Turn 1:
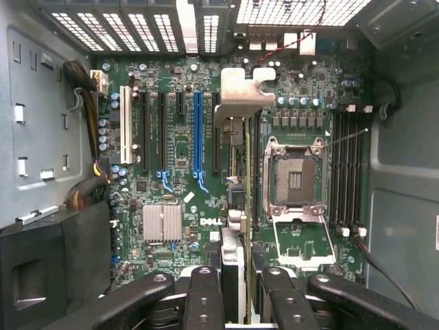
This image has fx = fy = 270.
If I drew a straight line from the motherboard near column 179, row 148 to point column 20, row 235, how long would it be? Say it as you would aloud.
eighteen centimetres
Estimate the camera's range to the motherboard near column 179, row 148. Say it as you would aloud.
thirty-two centimetres
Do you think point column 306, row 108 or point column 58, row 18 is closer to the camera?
point column 58, row 18
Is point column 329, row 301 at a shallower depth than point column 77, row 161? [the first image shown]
yes
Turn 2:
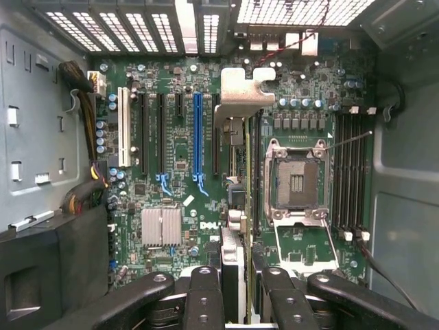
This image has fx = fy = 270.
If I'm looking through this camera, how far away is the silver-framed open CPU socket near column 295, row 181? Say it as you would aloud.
thirty-two centimetres
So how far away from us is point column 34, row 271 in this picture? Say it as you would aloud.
nineteen centimetres
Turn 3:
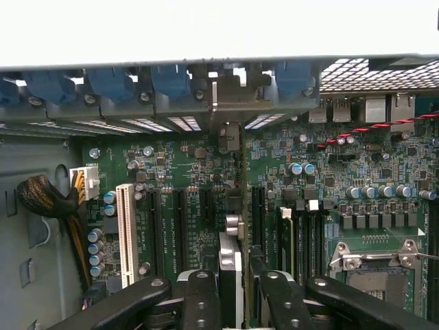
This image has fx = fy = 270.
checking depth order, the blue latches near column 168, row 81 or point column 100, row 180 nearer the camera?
the blue latches near column 168, row 81
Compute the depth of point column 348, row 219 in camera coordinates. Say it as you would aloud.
twenty-one centimetres
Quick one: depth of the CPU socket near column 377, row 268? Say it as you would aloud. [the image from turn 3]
twenty-two centimetres
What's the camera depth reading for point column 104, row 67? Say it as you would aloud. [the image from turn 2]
thirty centimetres
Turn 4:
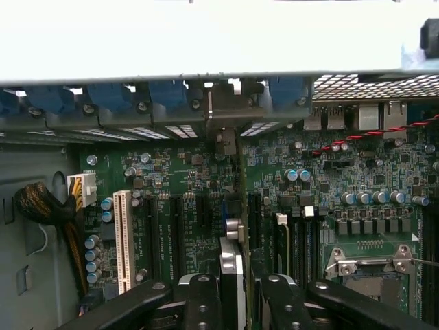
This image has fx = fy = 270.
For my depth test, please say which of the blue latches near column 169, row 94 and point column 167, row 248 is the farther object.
point column 167, row 248
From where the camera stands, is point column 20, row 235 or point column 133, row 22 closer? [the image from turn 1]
point column 20, row 235
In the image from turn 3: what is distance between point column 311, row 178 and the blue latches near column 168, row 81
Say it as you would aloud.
sixteen centimetres
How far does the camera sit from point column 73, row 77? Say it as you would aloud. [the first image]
twenty-four centimetres
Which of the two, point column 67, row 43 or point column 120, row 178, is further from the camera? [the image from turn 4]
point column 120, row 178
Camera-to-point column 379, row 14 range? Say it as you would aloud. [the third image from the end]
twenty-four centimetres
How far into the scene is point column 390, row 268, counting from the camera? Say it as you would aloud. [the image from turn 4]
twenty-two centimetres
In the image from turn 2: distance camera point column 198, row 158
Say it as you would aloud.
thirty-one centimetres
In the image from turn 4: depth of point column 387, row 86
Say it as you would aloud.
fifteen centimetres
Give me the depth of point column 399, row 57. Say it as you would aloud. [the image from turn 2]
twenty-eight centimetres
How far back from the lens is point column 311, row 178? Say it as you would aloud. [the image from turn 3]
twenty-one centimetres
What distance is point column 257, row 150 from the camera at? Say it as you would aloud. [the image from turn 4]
twenty-one centimetres
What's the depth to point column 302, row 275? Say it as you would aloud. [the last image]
twenty-two centimetres
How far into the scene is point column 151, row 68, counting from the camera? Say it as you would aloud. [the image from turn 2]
thirty centimetres
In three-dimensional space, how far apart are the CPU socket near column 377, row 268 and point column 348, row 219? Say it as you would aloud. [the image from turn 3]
five centimetres
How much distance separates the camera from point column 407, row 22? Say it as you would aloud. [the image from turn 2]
twenty-two centimetres
